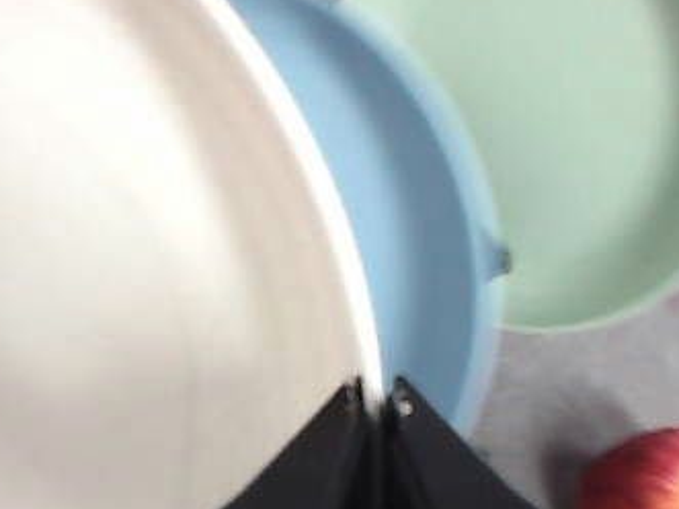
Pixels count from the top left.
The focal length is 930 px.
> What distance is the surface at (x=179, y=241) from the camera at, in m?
0.160m
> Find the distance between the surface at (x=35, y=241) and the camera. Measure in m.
0.167m
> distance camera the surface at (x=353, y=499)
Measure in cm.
10.6cm
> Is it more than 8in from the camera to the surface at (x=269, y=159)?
No
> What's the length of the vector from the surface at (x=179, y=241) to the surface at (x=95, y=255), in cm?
1.6cm
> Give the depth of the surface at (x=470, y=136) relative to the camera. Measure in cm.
42.3cm
